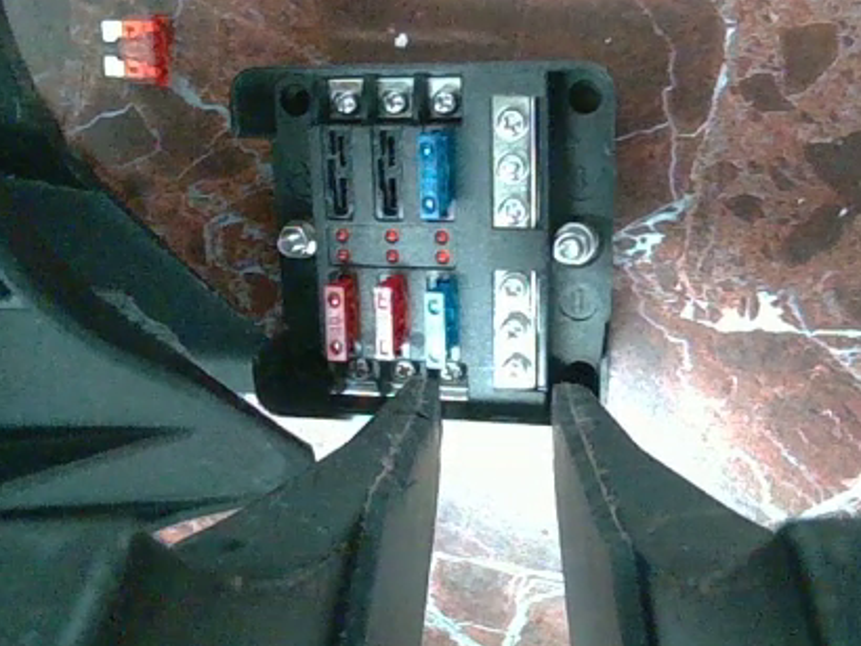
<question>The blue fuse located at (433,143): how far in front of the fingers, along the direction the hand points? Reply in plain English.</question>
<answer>The fingertips would draw level with the blue fuse located at (433,143) after a forward move of 6.2 centimeters.</answer>
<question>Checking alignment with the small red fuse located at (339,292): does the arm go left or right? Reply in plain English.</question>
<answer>The side of the gripper that the small red fuse located at (339,292) is on is the left.</answer>
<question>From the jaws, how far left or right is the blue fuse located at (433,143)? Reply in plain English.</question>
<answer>The horizontal offset in the image from the tool tip to the blue fuse located at (433,143) is 0.9 centimeters left.</answer>
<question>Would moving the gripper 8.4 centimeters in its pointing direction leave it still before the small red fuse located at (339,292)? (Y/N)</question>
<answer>N</answer>
